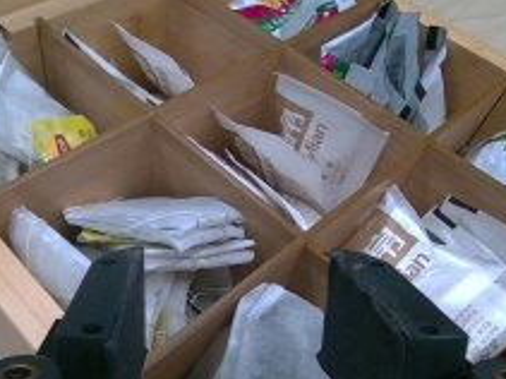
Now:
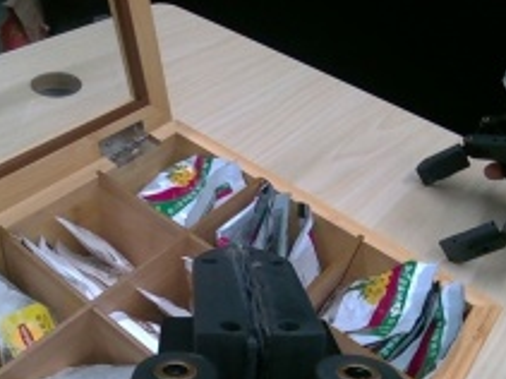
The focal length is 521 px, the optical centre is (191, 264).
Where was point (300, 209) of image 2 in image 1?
[432, 36]
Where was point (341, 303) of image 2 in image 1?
[478, 157]
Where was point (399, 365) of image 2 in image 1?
out of view
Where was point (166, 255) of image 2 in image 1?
[253, 72]
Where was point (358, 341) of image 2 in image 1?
out of view
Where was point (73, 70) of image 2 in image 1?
out of view
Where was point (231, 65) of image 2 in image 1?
out of view
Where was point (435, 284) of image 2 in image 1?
out of view
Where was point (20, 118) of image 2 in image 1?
out of view
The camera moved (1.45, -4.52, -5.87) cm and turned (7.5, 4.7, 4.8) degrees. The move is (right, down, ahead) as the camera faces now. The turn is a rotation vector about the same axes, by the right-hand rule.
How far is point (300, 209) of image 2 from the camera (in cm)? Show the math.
Match in image 1: (432, 36)
Lens distortion: small
With the camera's turn undone = (432, 36) rotated by (-7.5, -4.7, -4.8) degrees = (357, 103)
Parallax in y = 103 - 209 = -106 px
Pixels from centre = 103 - 264 = -161 px
Depth = (focal length * move down - pixels from centre * move ahead) / parallax = (521 * (-4.52) - (-161) * (-5.87)) / (-106) = (-2354.92 - 945.07) / (-106) = -3299.99 / (-106) = 31.1 cm
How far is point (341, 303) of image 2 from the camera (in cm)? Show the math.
Match in image 1: (478, 157)
Lens distortion: small
With the camera's turn undone = (478, 157) rotated by (-7.5, -4.7, -4.8) degrees = (413, 209)
Parallax in y = 209 - 303 = -94 px
Pixels from centre = 209 - 264 = -55 px
Depth = (focal length * move down - pixels from centre * move ahead) / parallax = (521 * (-4.52) - (-55) * (-5.87)) / (-94) = (-2354.92 - 322.85) / (-94) = -2677.77 / (-94) = 28.5 cm
